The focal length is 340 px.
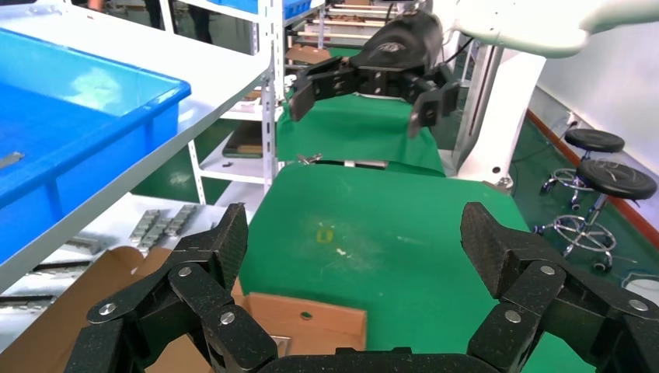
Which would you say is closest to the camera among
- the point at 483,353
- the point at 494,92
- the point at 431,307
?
the point at 483,353

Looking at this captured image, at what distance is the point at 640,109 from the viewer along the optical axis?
219.6 cm

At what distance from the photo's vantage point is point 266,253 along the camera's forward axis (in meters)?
0.642

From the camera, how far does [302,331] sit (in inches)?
19.91

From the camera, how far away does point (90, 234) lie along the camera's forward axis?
835 millimetres

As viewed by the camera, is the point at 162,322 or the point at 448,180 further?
the point at 448,180

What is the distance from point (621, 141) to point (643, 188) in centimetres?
72.9

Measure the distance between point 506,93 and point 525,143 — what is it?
1.668 meters

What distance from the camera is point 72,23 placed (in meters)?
0.723

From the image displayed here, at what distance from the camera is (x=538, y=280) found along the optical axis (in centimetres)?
9.9

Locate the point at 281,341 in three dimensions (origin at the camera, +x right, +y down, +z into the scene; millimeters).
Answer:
(-70, 217, 485)

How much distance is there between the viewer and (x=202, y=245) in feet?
0.402

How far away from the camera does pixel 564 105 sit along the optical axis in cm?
296.4

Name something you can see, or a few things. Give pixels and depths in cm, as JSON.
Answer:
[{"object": "green table", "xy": [388, 232], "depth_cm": 70.6}]

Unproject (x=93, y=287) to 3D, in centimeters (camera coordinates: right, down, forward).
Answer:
(-33.1, 13.6, 46.8)

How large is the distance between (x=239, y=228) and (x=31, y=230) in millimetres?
216

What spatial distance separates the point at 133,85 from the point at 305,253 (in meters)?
0.393

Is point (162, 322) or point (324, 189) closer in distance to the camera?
point (162, 322)
